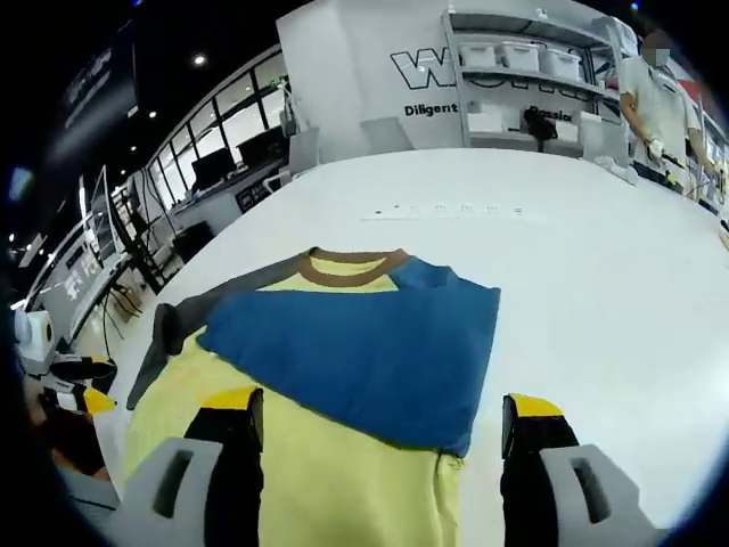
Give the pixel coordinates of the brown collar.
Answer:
(347, 266)

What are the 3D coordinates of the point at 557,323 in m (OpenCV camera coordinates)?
(0.175, 0.038, 0.180)

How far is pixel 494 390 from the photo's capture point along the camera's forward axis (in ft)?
0.514

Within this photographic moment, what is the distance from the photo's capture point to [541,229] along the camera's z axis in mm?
302

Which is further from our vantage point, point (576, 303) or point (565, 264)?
point (565, 264)

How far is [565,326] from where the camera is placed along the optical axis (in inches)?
6.79

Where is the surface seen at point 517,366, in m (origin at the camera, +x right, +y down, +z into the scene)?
(0.118, 0.069, 0.165)

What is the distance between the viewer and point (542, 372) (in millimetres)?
150

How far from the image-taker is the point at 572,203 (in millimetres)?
335

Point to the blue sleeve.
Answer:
(353, 342)

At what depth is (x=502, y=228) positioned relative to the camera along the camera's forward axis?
13.12 inches

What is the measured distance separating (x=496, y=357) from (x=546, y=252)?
18.1cm

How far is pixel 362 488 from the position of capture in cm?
12.3

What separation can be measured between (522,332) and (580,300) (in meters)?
0.087

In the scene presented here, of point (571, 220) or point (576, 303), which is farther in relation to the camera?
point (571, 220)

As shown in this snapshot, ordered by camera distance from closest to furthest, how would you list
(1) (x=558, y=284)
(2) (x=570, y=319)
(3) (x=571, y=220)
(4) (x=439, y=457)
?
(4) (x=439, y=457)
(2) (x=570, y=319)
(1) (x=558, y=284)
(3) (x=571, y=220)

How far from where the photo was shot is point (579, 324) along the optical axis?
0.548 ft

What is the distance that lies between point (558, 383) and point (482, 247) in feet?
0.712

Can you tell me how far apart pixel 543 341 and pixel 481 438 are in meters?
0.104
